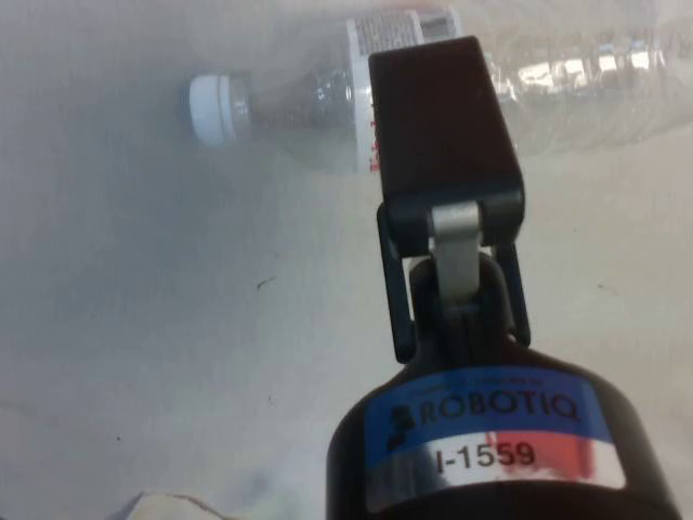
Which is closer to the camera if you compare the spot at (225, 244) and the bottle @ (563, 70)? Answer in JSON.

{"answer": "bottle @ (563, 70)"}

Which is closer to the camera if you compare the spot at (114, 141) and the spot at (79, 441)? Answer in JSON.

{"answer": "spot at (114, 141)"}

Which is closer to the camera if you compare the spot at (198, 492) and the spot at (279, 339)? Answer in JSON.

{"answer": "spot at (279, 339)"}

